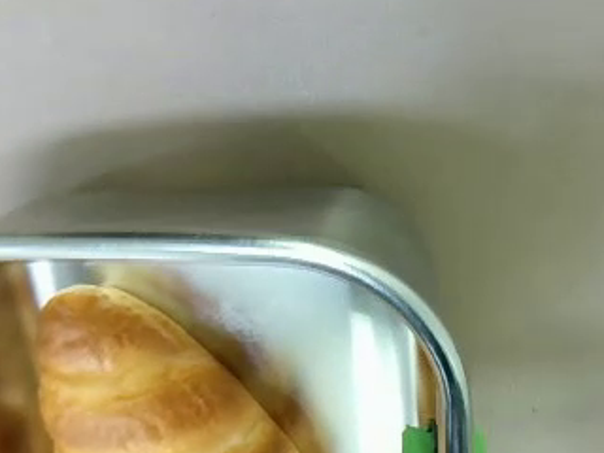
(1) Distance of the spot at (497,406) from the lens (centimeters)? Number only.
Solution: 16.9
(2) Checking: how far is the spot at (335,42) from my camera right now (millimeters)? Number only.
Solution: 145
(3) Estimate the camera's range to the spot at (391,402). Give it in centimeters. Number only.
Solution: 16.4
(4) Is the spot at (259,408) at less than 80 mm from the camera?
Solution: No.
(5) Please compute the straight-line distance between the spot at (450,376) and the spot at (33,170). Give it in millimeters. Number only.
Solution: 121
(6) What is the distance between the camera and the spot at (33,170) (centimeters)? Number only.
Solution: 17.1
